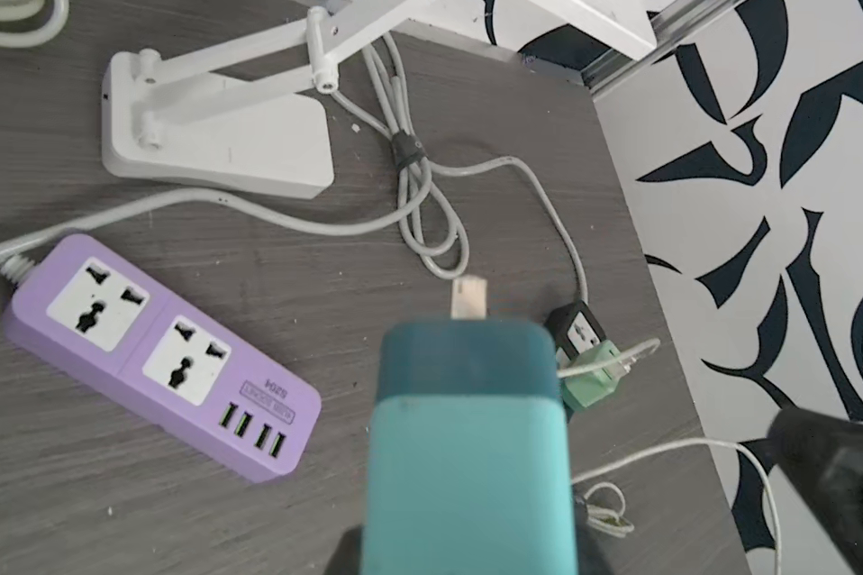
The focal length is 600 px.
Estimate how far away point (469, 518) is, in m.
0.07
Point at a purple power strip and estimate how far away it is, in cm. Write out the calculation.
Pixel: (89, 316)
Edge pixels: (29, 277), (307, 438)
Apparent size = √((307 − 29)² + (438 − 277)²) = 321 px
True size ≈ 15.8 cm
Depth = focal length × true size ÷ apparent size = 600 × 15.8 ÷ 321 = 29.5 cm
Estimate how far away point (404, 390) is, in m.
0.07
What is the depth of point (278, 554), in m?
0.34
